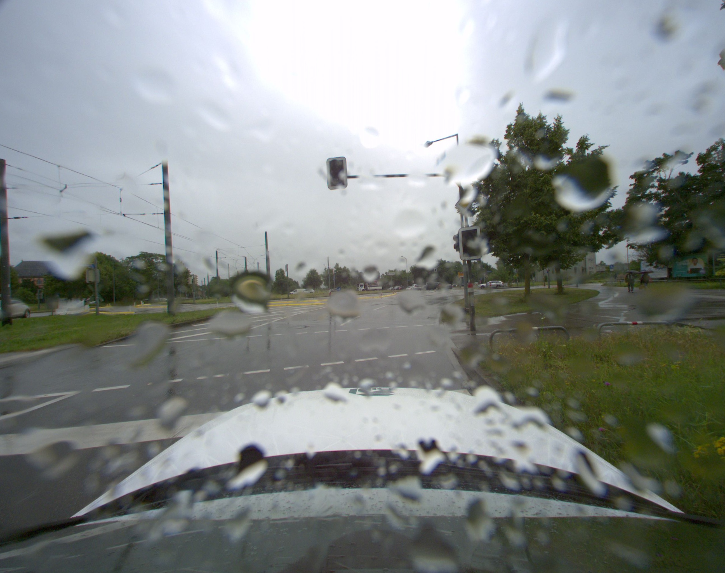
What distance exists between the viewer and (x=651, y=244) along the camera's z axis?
35189mm

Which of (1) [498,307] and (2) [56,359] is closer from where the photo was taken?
(2) [56,359]

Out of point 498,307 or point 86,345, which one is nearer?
point 86,345

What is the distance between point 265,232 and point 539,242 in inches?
1185

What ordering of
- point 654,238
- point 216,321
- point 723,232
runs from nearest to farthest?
point 216,321 < point 723,232 < point 654,238

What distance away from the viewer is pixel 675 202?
3346 centimetres

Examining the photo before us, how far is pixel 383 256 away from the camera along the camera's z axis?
149 feet

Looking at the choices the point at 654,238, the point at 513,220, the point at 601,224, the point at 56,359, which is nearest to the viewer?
the point at 56,359

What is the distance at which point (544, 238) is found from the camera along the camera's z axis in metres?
14.2

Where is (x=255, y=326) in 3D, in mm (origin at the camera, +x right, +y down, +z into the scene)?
(-4271, 1560, 10368)

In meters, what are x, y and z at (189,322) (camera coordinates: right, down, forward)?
(-7.50, 1.56, 11.43)

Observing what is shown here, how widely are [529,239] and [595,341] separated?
50.9ft

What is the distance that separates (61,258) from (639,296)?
85155 millimetres

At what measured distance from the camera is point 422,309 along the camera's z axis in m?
15.7

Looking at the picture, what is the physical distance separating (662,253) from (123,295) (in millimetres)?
113145

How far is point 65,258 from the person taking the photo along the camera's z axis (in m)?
52.5

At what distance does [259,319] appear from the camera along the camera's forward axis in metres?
13.0

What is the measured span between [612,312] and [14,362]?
17.6 m

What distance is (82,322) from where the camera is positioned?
15504 mm

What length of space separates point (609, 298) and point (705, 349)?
52.1 ft

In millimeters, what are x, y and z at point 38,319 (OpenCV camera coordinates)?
(-21307, 2184, 17560)

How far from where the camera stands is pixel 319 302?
870 inches

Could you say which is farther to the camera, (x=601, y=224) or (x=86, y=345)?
(x=601, y=224)
